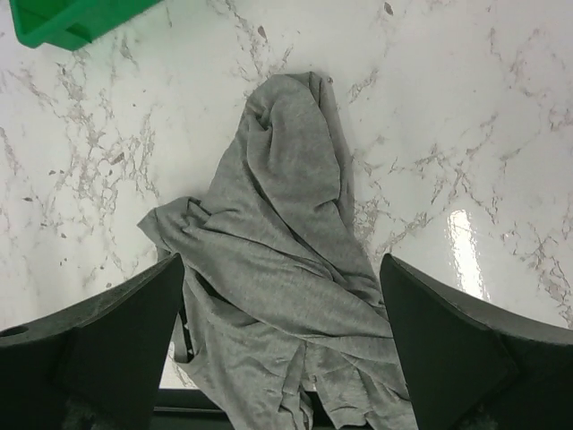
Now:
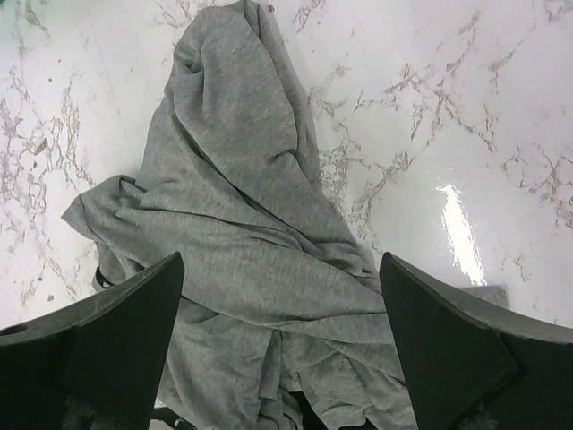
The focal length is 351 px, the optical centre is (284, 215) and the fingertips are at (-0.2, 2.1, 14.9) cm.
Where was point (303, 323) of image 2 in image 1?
[326, 338]
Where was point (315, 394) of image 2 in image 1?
[327, 395]
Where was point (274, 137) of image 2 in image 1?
[322, 189]
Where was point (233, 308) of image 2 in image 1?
[270, 318]
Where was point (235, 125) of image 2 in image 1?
[294, 177]
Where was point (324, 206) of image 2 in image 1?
[354, 246]
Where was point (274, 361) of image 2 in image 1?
[297, 364]
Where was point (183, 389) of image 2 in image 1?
[218, 377]
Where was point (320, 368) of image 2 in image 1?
[334, 375]
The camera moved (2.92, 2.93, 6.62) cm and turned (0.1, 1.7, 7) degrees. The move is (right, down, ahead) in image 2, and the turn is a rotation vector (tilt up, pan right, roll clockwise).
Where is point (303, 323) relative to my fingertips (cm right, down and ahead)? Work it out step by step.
In image 1: (326, 338)
Lens distortion: small
Without the rotation = (326, 338) rotated by (-0.1, -1.7, -7) degrees = (330, 333)
Disparity in x = 330 - 303 = 27 px
Pixels from centre = 330 - 284 = 46 px
Depth = (focal length * move right - pixels from centre * move ahead) / disparity = (351 * 2.92 - 46 * 6.62) / 27 = (1024.92 - 304.52) / 27 = 720.4 / 27 = 26.7 cm
Right of the camera = (x - centre x) * depth / focal length = (303 - 284) * 26.7 / 351 = 1.4 cm
Down from the camera = (y - centre y) * depth / focal length = (323 - 215) * 26.7 / 351 = 8.2 cm
Offset = (right, down, depth) - fingertips = (1.4, 8.2, 26.7) - (-0.2, 2.1, 14.9) = (1.6, 6.1, 11.8) cm
If I closed now, would that point be between the fingertips? no
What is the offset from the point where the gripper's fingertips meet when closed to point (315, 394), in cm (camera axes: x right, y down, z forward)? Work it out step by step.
In image 1: (327, 395)
Lens distortion: small
Without the rotation = (327, 395) rotated by (-0.1, -1.7, -7) degrees = (338, 389)
Disparity in x = 338 - 315 = 23 px
Pixels from centre = 338 - 284 = 54 px
Depth = (focal length * move right - pixels from centre * move ahead) / disparity = (351 * 2.92 - 54 * 6.62) / 23 = (1024.92 - 357.48) / 23 = 667.44 / 23 = 29.0 cm
Right of the camera = (x - centre x) * depth / focal length = (315 - 284) * 29.0 / 351 = 2.6 cm
Down from the camera = (y - centre y) * depth / focal length = (394 - 215) * 29.0 / 351 = 14.8 cm
Offset = (right, down, depth) - fingertips = (2.6, 14.8, 29.0) - (-0.2, 2.1, 14.9) = (2.8, 12.7, 14.1) cm
If I closed now, would that point be between the fingertips? no
